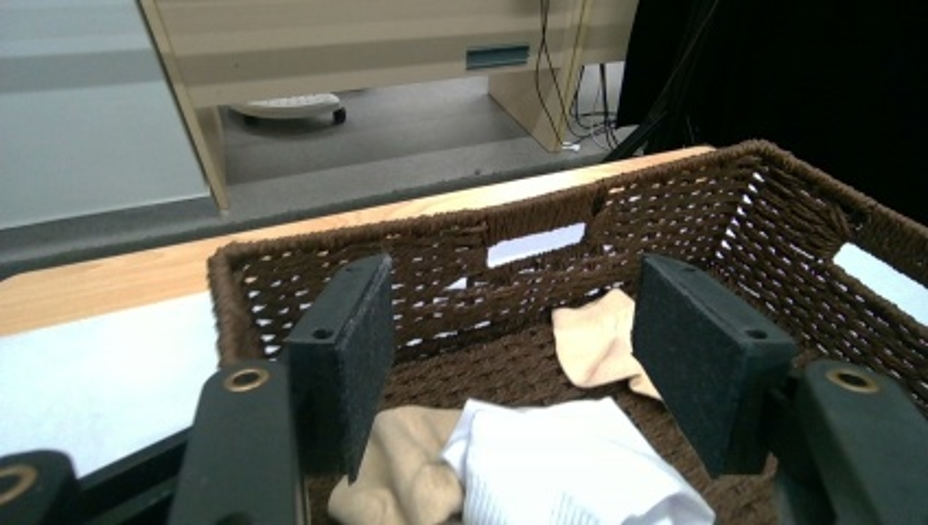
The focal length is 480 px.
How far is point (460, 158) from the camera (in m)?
1.726
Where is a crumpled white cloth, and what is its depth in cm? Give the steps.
Pixel: (570, 464)
Edge pixels: (445, 461), (664, 461)
Size in the image = 664 - 445 = 219 px
Actual size ~ 11.0 cm
Depth = focal length * actual size / size in the image = 480 * 11.0 / 219 = 24.1 cm
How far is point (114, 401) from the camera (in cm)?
30.2
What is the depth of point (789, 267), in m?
0.350
